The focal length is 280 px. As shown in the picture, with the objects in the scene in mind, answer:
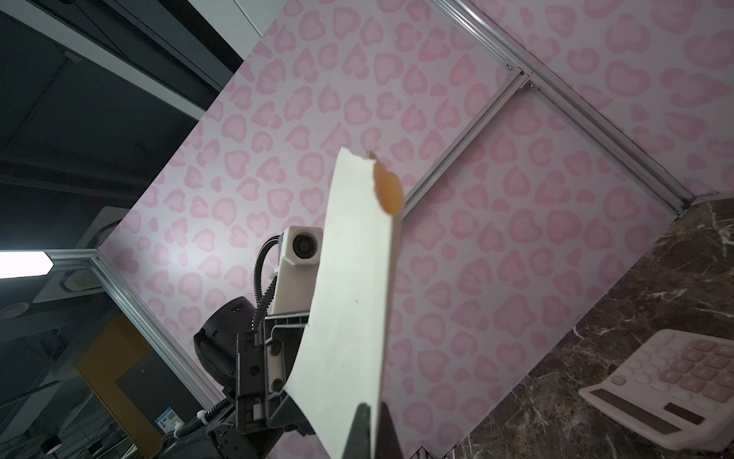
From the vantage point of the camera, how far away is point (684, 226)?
0.479m

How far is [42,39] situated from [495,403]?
9.939 feet

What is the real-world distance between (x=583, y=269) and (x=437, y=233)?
1.040 ft

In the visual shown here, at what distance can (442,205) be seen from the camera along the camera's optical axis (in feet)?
2.139

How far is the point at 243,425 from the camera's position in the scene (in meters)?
0.185

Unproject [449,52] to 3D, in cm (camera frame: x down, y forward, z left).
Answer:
(-38.4, 66.0, -19.3)

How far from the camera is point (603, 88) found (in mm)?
530

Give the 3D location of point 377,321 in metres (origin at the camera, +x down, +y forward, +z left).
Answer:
(0.026, 0.082, -0.003)

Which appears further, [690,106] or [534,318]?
[534,318]

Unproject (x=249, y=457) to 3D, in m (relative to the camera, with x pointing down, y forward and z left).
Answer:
(0.206, 0.264, 0.114)

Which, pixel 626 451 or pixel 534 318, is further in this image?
pixel 534 318

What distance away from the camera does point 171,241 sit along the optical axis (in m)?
0.756

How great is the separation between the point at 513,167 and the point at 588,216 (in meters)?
0.185

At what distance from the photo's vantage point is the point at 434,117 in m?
0.661

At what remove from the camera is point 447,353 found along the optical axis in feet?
2.088

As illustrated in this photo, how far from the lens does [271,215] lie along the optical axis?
715 millimetres

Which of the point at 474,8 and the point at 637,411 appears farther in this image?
the point at 474,8

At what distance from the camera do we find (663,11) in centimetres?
38.3

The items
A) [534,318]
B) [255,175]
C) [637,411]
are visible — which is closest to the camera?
[637,411]

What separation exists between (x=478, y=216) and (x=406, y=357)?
1.155ft

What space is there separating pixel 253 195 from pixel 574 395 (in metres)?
0.753

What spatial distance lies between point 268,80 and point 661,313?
891 mm

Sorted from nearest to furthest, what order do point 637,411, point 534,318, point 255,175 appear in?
point 637,411
point 534,318
point 255,175
